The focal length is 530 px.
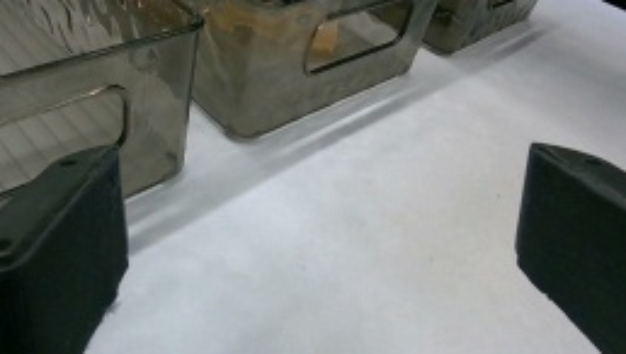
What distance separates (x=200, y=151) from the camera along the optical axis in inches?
9.81

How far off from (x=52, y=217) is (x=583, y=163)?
0.273 feet

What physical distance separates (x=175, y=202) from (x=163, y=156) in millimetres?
21

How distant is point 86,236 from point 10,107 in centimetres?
9.1

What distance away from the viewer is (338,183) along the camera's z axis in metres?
0.26

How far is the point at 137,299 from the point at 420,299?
11.0 centimetres

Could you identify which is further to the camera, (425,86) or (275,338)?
(425,86)

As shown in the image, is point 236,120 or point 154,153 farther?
point 236,120

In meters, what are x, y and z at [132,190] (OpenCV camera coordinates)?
(-0.075, 0.005, 0.215)

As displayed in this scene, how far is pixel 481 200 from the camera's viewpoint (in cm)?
27.1

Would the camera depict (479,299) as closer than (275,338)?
No

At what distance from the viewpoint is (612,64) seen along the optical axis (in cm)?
43.5

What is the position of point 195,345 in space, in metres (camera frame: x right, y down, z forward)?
(-0.040, 0.057, 0.180)

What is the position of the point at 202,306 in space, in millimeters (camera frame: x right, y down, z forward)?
(-40, 46, 191)

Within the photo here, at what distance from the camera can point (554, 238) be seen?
0.303 feet

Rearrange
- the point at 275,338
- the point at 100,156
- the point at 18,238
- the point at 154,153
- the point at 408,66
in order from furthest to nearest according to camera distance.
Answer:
the point at 408,66 > the point at 154,153 > the point at 275,338 > the point at 100,156 > the point at 18,238

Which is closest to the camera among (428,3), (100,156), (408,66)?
(100,156)

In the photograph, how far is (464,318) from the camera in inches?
8.48

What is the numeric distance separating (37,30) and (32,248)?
272 millimetres

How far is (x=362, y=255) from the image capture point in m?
0.23

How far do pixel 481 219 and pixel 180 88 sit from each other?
15.5 cm

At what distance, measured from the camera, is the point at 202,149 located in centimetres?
25.1

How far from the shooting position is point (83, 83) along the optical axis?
161 mm
